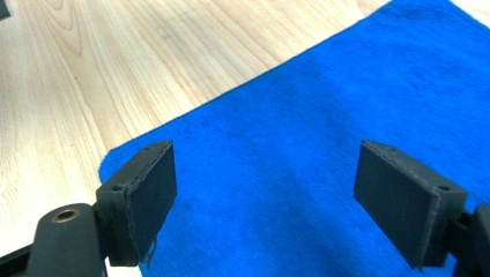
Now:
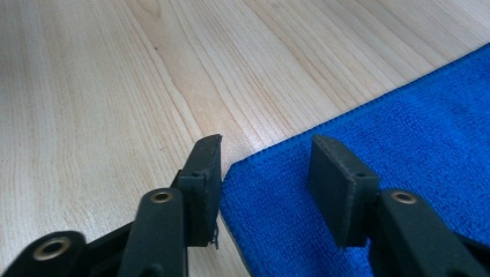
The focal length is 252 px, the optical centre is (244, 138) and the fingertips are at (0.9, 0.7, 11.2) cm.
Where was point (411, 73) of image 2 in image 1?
[252, 75]
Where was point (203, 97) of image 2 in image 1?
[104, 108]
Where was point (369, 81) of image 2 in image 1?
[220, 84]
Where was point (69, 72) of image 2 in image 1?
[13, 100]
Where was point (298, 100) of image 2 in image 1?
[168, 103]
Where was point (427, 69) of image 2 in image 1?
[262, 71]
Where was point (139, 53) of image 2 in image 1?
[63, 82]
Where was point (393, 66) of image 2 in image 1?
[240, 72]
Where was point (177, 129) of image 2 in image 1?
[83, 131]
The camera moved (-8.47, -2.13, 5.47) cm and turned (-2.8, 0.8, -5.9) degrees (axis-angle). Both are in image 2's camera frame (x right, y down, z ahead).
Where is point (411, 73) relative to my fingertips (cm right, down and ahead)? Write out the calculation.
Same point in image 1: (252, 75)
Lens distortion: small
Without the rotation = (252, 75) rotated by (2.8, -0.8, 5.9) degrees = (256, 63)
Shift in x = 256 - 411 = -155 px
Pixels from centre = 256 - 244 = 12 px
Depth = (focal length * move right - pixels from centre * move ahead) / shift = (252 * (-8.47) - 12 * 5.47) / (-155) = (-2134.44 - 65.64) / (-155) = -2200.08 / (-155) = 14.2 cm
Right of the camera = (x - centre x) * depth / focal length = (411 - 244) * 14.2 / 252 = 9.4 cm
Down from the camera = (y - centre y) * depth / focal length = (73 - 138) * 14.2 / 252 = -3.7 cm
From the fingertips = (right, down, depth) - fingertips = (9.4, -3.7, 14.2) - (0.9, 0.7, 11.2) = (8.5, -4.4, 3.0) cm
Would the fingertips close on that exact spot? no
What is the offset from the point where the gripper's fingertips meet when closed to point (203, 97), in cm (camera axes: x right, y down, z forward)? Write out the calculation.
Same point in image 1: (104, 108)
Lens distortion: small
Without the rotation = (104, 108) rotated by (2.8, -0.8, 5.9) degrees = (103, 80)
Shift in x = 103 - 203 = -100 px
Pixels from centre = 103 - 244 = -141 px
Depth = (focal length * move right - pixels from centre * move ahead) / shift = (252 * (-8.47) - (-141) * 5.47) / (-100) = (-2134.44 - (-771.27)) / (-100) = -1363.17 / (-100) = 13.6 cm
Right of the camera = (x - centre x) * depth / focal length = (203 - 244) * 13.6 / 252 = -2.2 cm
Down from the camera = (y - centre y) * depth / focal length = (97 - 138) * 13.6 / 252 = -2.2 cm
From the fingertips = (right, down, depth) - fingertips = (-2.2, -2.2, 13.6) - (0.9, 0.7, 11.2) = (-3.1, -2.9, 2.4) cm
Would the fingertips close on that exact spot? no
